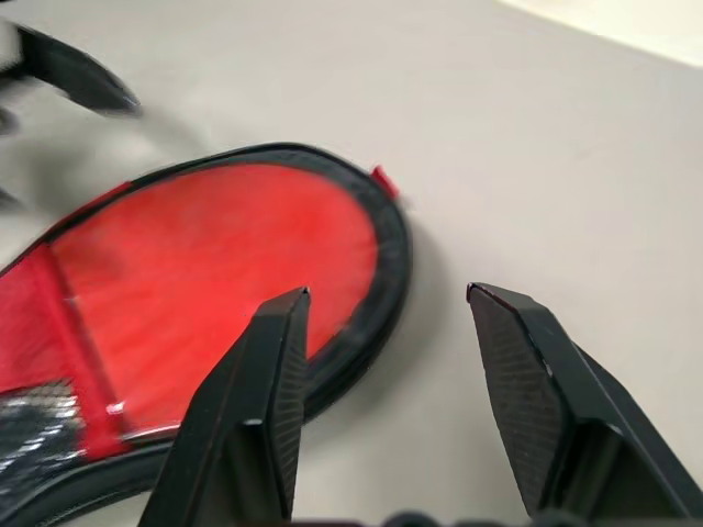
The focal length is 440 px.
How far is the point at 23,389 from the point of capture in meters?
0.17

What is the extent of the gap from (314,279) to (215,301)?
0.04 m

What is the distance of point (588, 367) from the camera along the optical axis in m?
0.07

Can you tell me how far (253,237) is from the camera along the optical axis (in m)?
0.21

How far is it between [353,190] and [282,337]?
0.16 meters

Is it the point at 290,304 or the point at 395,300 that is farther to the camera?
the point at 395,300

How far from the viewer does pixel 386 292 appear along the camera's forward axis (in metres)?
0.18

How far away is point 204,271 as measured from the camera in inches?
7.97

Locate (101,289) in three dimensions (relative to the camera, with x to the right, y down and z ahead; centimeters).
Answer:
(-11.5, 1.2, 20.1)

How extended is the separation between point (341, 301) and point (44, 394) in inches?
4.79

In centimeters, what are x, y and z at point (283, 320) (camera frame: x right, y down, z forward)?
(-1.1, 1.0, 7.8)

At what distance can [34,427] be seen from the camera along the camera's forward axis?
158 millimetres

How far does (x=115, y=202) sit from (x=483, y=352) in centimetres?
22.2

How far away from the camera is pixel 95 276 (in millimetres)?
206

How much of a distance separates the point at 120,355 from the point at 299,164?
13.2cm

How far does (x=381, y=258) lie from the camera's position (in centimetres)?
19.6

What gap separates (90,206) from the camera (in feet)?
0.80

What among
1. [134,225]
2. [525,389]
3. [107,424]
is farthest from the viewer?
[134,225]

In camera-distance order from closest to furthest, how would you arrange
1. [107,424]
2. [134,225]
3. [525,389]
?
[525,389], [107,424], [134,225]

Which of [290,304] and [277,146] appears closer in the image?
[290,304]

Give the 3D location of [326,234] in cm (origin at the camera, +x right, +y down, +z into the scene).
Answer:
(-1.0, -1.4, 20.8)

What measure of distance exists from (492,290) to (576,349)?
0.088ft
